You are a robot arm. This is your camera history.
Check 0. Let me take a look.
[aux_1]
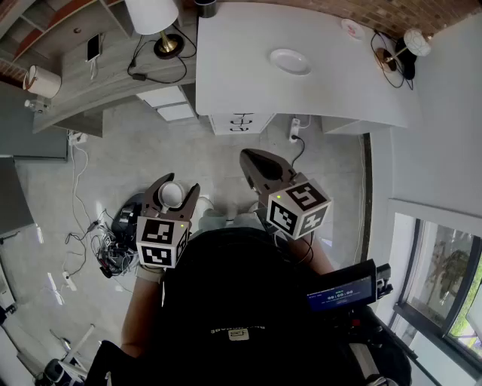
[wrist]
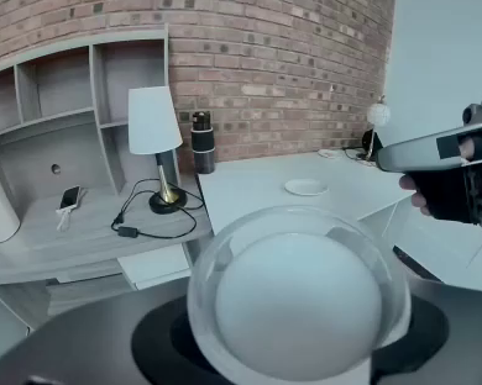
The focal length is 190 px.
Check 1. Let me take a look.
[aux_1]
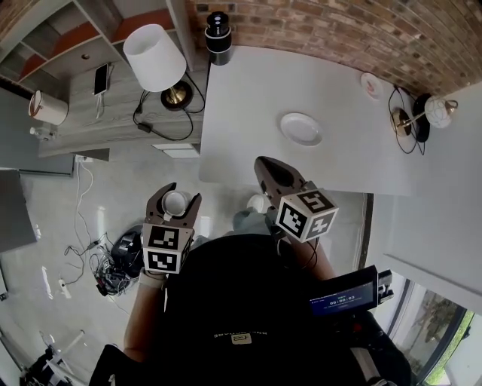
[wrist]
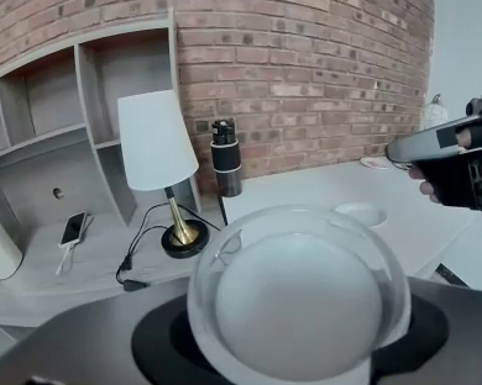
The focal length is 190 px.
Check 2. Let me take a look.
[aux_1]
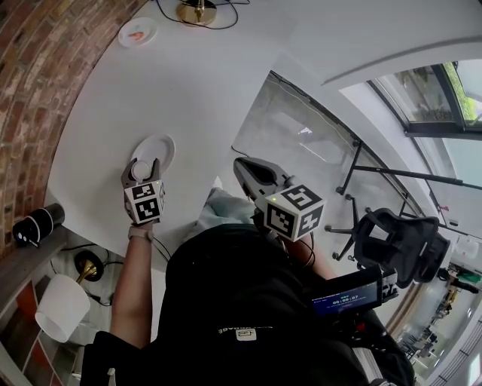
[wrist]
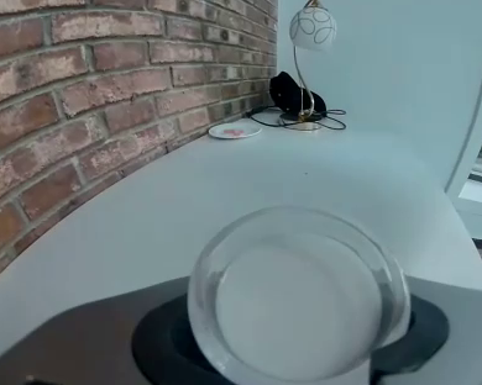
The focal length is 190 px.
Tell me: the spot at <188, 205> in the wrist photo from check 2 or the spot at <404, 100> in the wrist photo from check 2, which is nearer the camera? The spot at <188, 205> in the wrist photo from check 2.
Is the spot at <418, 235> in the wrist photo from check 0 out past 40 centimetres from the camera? Yes.
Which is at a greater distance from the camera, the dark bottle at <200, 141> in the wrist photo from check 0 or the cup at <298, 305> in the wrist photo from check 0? The dark bottle.
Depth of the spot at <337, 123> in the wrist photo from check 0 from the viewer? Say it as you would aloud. One hundred two centimetres.
